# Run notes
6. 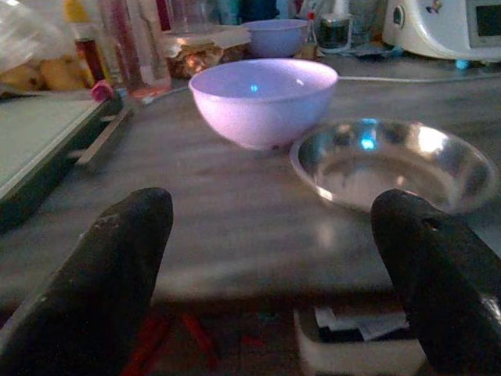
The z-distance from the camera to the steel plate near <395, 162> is 277 millimeters.
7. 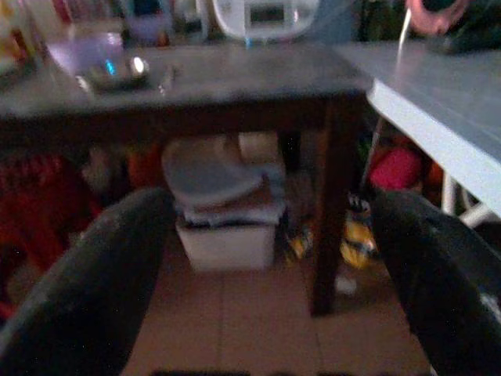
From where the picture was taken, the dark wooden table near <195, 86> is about 563 millimeters away.
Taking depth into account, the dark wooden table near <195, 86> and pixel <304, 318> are 742 millimeters apart.
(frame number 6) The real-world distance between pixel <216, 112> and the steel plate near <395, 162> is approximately 163 millimeters.
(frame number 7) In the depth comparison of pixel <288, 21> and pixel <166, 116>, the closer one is pixel <166, 116>.
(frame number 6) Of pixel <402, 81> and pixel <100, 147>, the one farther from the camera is pixel <402, 81>.
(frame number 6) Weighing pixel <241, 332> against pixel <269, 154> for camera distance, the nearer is pixel <269, 154>.
